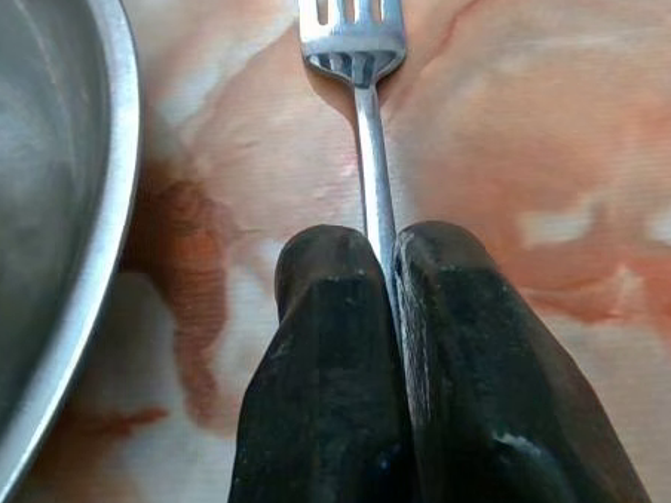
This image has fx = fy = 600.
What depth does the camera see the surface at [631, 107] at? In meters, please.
0.125m
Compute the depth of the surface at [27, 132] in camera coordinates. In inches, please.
4.6in
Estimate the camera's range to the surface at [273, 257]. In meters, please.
0.108m
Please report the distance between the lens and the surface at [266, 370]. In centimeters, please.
6.8cm
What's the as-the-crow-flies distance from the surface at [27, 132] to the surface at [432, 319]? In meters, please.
0.092m
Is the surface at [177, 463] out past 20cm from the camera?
Nope
